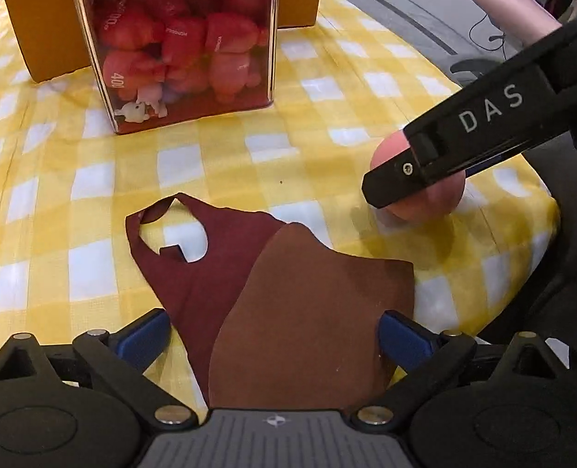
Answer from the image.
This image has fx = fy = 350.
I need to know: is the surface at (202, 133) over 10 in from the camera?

No

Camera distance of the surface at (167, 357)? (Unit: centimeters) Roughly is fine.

Somewhere near 13 cm.

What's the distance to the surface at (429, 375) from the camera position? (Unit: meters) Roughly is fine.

Close to 0.07 m.

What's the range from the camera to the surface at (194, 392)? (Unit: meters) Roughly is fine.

Roughly 0.13 m from the viewpoint.

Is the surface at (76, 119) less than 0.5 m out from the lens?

Yes

